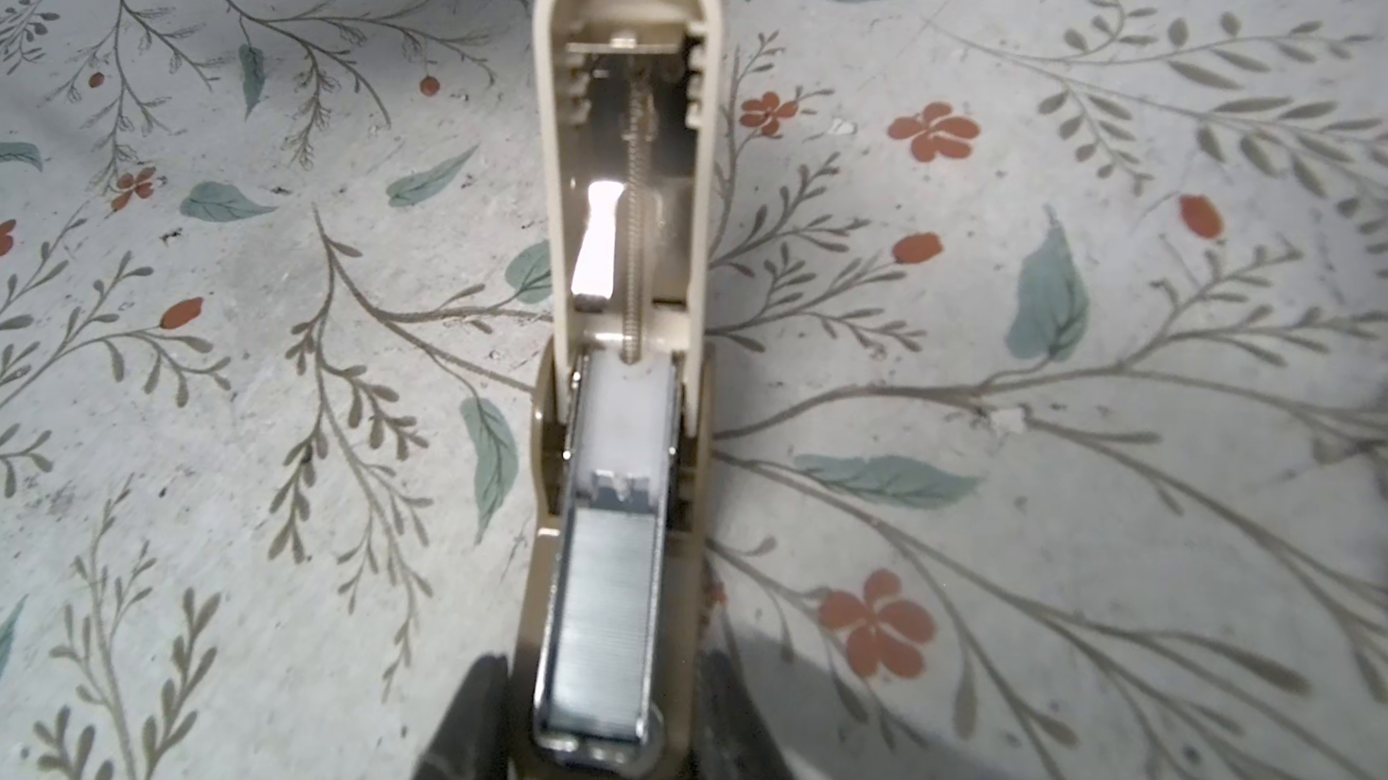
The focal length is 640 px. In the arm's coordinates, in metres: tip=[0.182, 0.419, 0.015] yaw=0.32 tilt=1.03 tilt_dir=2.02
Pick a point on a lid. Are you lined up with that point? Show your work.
Lid: at (565, 72)
Going straight down, the gripper lands at: (596, 692)
Gap right in the image ≈ 0.008 m (measured in the arm's xy plane; from this camera angle, the point appears left of the landing spot)
Gap up in the image ≈ 0.059 m
Image right, in the arm's axes = (cos(yaw), sin(yaw)) = (cos(0.32), sin(0.32)) = (0.949, 0.315)
Image up, in the arm's axes = (-sin(yaw), cos(yaw)) = (-0.315, 0.949)
Move = gap right × image right + gap up × image up = 0.008 × (0.949, 0.315) + 0.059 × (-0.315, 0.949) = (-0.011, 0.059) m
New position = tip + move = (0.182, 0.419) + (-0.011, 0.059) = (0.171, 0.478) m
Distance to move = √((-0.011)² + 0.059²) = 0.060 m
Lined up (within 0.02 m)? 0.060 ≥ 0.02, so no
